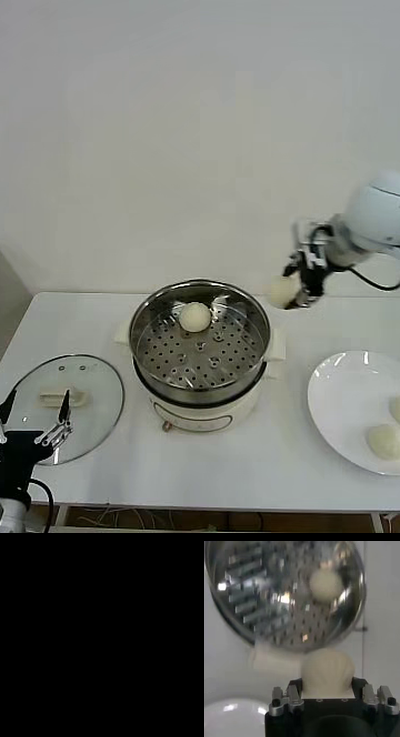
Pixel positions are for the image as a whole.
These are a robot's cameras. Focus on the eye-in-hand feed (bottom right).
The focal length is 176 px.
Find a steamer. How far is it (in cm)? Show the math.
Position in the image: (255, 600)
Edges: (212, 597), (365, 597)
Size in pixels = 365 - 212 = 153 px
Physical size: about 28.7 cm
Distance = focal length * physical size / size in pixels = 176 * 28.7 / 153 = 33.0 cm
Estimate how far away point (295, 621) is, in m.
0.374
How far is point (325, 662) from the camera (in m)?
0.226
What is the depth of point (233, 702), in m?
0.417
